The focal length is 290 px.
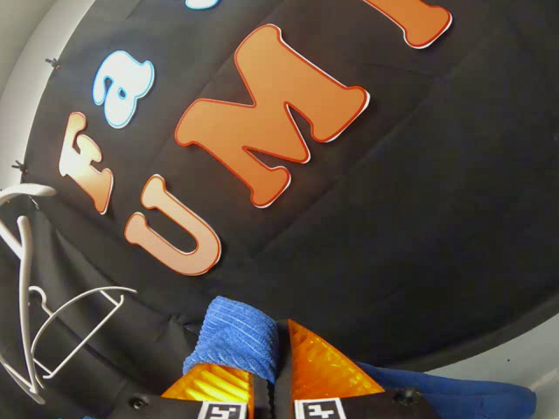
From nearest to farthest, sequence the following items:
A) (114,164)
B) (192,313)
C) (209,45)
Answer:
(209,45) < (114,164) < (192,313)

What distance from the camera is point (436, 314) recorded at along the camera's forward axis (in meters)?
0.737

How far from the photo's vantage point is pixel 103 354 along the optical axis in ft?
2.405

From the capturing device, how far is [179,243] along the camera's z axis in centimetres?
75.7

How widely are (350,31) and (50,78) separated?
3.526 ft

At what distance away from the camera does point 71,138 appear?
2.428 ft

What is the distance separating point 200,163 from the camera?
0.651 m

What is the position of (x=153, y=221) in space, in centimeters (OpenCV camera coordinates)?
(-36.3, 4.2, 75.1)

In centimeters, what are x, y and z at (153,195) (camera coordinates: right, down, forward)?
(-34.3, -4.2, 70.9)

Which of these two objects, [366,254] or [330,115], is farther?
[366,254]

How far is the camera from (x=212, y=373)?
0.286 ft

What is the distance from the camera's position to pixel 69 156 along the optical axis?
764mm

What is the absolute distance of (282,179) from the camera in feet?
2.038

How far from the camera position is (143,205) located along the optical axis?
73.5 centimetres

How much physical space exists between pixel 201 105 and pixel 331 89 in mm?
301

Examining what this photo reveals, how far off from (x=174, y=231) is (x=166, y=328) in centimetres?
50.4

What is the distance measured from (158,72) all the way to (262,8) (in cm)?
31.9

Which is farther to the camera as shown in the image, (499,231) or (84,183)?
(84,183)

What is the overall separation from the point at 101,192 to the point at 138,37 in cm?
55.8

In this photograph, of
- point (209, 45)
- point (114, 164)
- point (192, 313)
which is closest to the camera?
point (209, 45)

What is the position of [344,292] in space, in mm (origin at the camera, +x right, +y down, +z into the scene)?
(180, 260, 727)

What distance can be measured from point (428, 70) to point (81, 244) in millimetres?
1260
